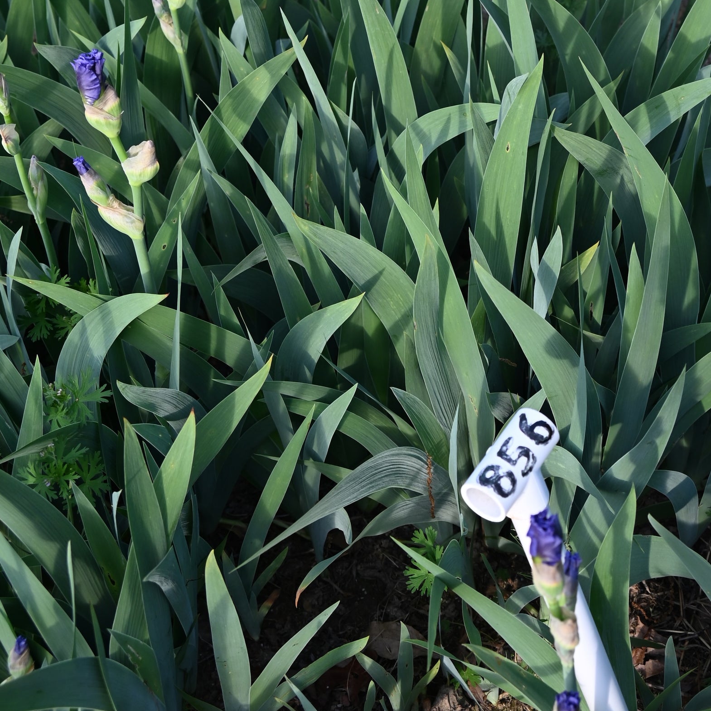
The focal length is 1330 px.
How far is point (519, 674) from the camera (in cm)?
134.1
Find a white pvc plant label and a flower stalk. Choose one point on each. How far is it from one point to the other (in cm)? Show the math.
White pvc plant label: pixel (510, 464), depth ≈ 115.3 cm
Flower stalk: pixel (558, 611), depth ≈ 111.0 cm
Gap in the image plane ≈ 12.1 cm
Depth gap = 115.3 - 111.0 = 4.3 cm
Total distance = √(gap in the image plane² + depth gap²) = √(12.1² + 4.3²) = 12.8 cm
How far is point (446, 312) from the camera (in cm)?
141.6
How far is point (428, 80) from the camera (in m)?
1.82
